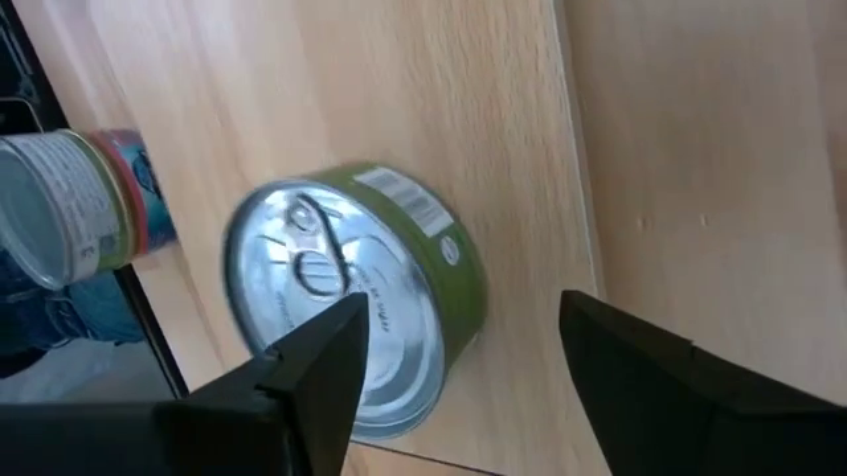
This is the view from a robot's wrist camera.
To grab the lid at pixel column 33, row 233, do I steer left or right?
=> left
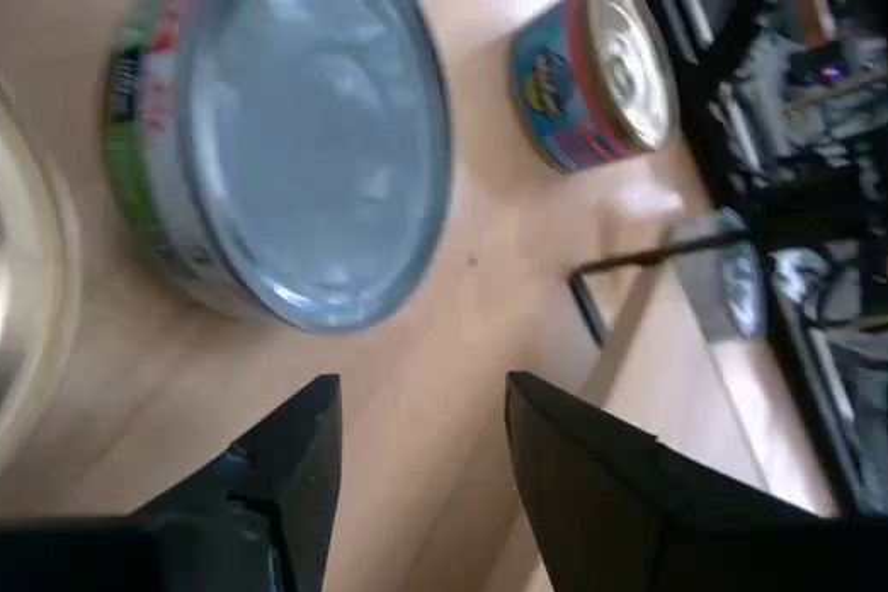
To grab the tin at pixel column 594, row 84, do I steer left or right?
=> right
